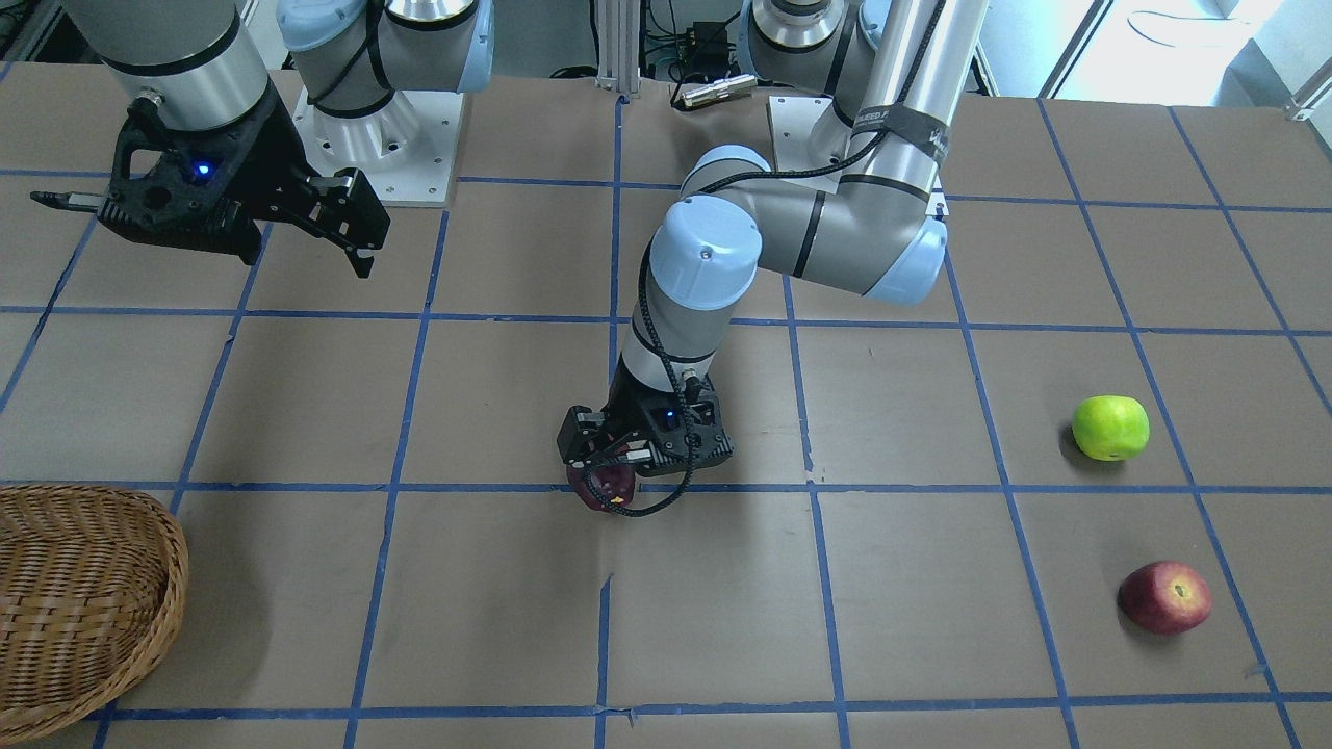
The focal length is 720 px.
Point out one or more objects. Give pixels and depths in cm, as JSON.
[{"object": "dark red apple", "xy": [616, 483], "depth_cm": 78.5}, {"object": "red yellow apple", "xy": [1167, 597], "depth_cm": 75.7}, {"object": "green apple", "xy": [1109, 429], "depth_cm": 84.6}, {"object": "brown wicker basket", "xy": [94, 577], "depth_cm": 75.7}, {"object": "aluminium frame post", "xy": [619, 22], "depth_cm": 109.0}]
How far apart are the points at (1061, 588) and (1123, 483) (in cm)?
16.9
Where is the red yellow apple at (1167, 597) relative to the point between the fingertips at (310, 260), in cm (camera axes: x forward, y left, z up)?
16.9, -81.1, -32.4
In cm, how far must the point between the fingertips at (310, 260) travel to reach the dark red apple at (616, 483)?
37.0
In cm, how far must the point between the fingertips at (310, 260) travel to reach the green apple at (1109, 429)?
85.9
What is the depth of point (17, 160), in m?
1.051
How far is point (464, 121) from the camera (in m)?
1.141
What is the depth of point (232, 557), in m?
0.796
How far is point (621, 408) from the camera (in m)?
0.640
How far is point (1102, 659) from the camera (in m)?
0.783
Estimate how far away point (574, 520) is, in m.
0.830
